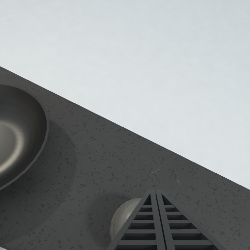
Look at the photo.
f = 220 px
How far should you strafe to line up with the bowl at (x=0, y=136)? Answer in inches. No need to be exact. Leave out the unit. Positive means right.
-8
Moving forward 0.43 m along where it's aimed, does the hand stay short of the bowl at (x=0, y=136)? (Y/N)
N
